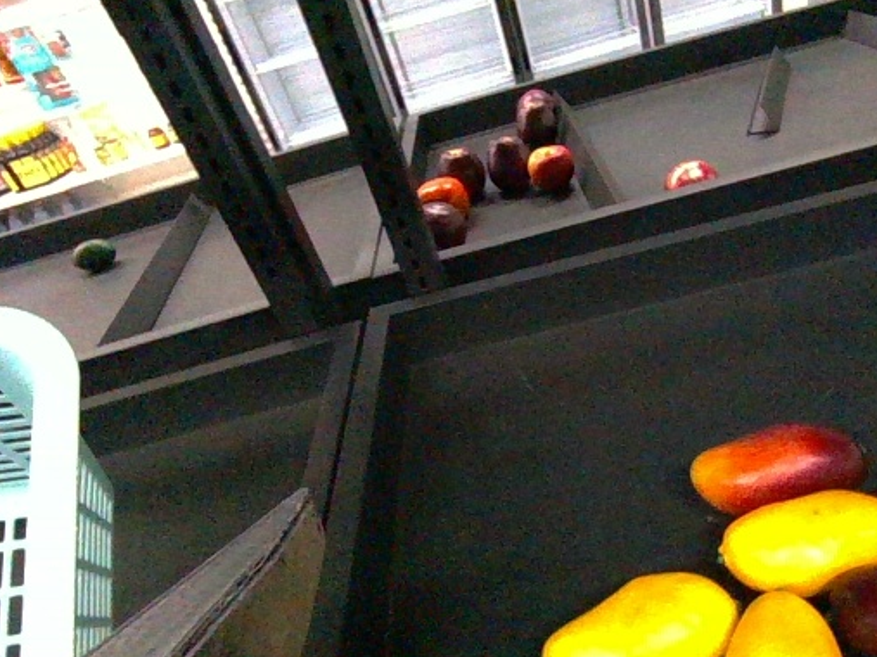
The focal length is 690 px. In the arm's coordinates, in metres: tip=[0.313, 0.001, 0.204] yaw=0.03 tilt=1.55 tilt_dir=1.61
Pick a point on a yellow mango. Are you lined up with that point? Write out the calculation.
Yellow mango: at (642, 642)
Spot straight below the gripper: below the image
Gap right in the image ≈ -0.023 m
Gap up in the image ≈ 0.190 m
Image right, in the arm's axes = (cos(yaw), sin(yaw)) = (cos(0.03), sin(0.03)) = (1.000, 0.030)
Image up, in the arm's axes = (-sin(yaw), cos(yaw)) = (-0.030, 1.000)
Move = gap right × image right + gap up × image up = -0.023 × (1.000, 0.030) + 0.190 × (-0.030, 1.000) = (-0.029, 0.189) m
Goal = tip + move = (0.313, 0.001) + (-0.029, 0.189) = (0.284, 0.190) m
Distance to move = √((-0.029)² + 0.189²) = 0.191 m
Lined up (within 0.02 m)? 0.191 ≥ 0.02, so no
